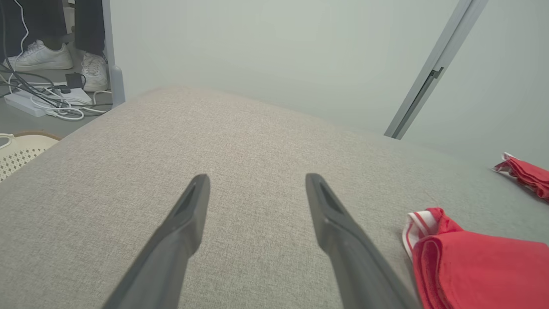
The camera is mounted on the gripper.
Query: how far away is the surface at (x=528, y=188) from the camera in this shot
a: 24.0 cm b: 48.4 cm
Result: b
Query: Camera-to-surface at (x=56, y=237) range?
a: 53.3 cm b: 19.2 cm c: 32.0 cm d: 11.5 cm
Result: b
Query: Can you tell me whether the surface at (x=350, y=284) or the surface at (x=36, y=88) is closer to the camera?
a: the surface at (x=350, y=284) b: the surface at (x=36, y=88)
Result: a
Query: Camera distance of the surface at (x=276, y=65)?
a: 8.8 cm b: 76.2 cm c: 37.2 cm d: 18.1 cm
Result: b
